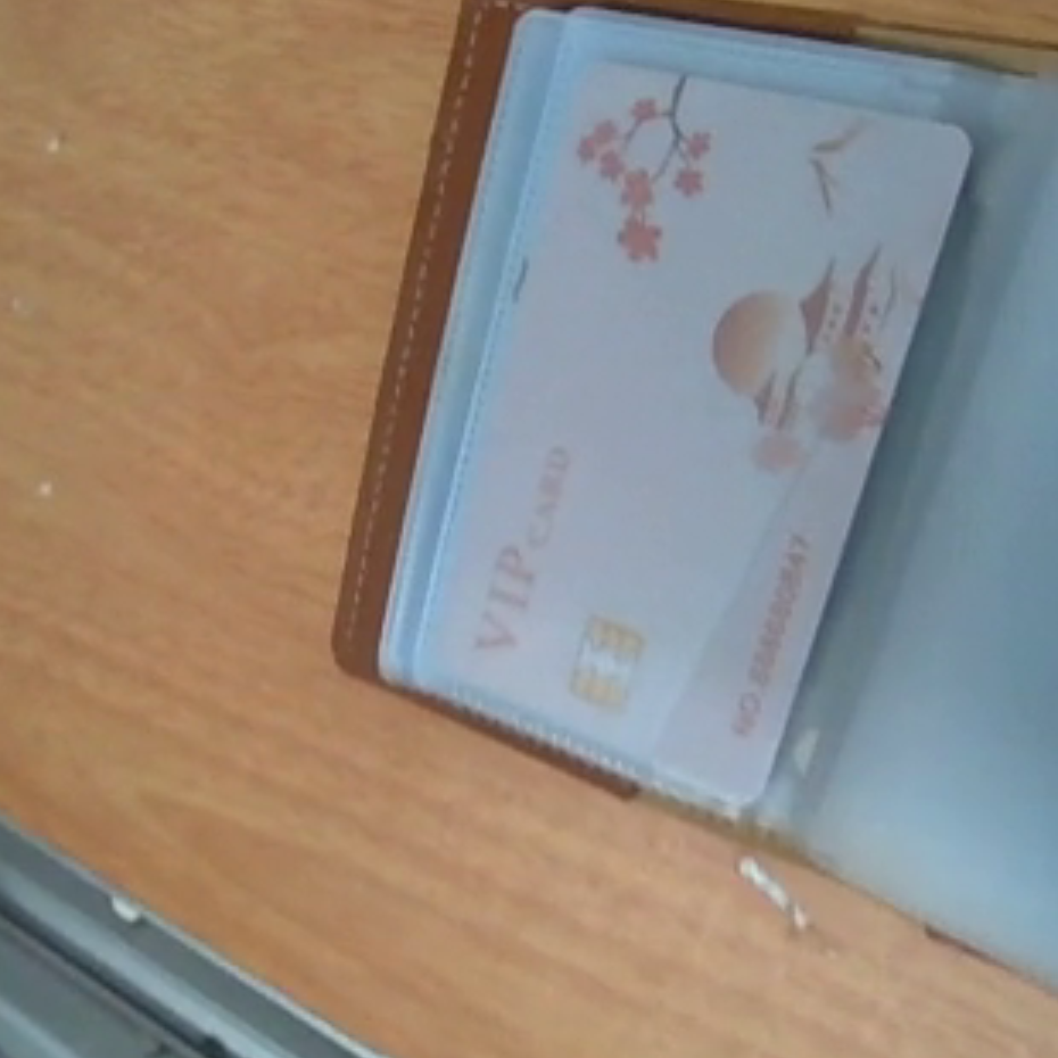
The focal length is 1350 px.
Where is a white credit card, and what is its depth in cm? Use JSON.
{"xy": [697, 342], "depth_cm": 17.0}
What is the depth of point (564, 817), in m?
0.199
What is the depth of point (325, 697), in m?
0.219
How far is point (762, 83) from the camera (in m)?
0.163
